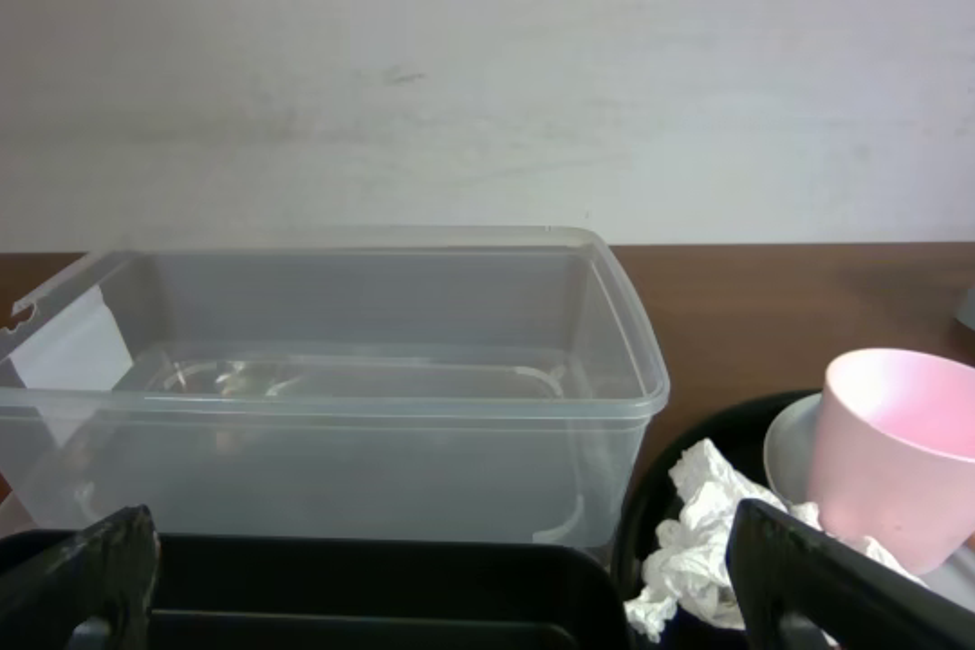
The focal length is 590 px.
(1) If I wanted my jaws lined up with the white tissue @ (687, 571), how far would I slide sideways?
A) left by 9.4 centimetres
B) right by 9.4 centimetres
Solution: B) right by 9.4 centimetres
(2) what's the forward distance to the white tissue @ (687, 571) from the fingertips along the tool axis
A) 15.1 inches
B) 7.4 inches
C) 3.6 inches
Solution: C) 3.6 inches
